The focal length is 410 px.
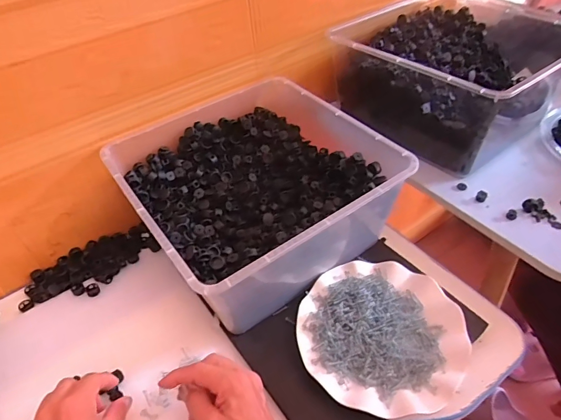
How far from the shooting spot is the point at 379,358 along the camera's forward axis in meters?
0.447

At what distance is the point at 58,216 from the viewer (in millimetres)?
585

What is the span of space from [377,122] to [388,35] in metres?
0.168

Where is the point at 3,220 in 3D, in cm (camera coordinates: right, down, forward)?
(-36.0, 1.3, 53.9)

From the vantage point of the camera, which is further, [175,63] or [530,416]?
[530,416]

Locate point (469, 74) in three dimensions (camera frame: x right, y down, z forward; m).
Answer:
(0.301, -0.216, 0.660)

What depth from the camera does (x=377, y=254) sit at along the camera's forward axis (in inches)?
22.72

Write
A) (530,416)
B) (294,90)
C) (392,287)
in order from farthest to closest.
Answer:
1. (530,416)
2. (294,90)
3. (392,287)

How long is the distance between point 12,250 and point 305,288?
40.2 cm

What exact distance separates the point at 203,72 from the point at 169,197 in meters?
0.187

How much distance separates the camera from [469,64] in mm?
661

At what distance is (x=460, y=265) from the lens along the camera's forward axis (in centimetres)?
121.9

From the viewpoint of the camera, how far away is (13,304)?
0.580 meters

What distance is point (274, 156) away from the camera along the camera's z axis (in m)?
0.628

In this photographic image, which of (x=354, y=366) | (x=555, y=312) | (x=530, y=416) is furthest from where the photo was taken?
(x=530, y=416)

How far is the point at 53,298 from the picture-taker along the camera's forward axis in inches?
22.36

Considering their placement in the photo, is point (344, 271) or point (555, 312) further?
point (555, 312)

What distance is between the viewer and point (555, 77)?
69.2 centimetres

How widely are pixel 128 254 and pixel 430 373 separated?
1.423 feet

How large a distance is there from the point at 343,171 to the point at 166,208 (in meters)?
0.244

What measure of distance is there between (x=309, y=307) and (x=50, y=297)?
1.167ft

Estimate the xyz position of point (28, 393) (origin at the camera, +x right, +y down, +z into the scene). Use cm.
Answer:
(-29.0, 21.1, 47.7)

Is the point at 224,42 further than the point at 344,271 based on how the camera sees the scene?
Yes
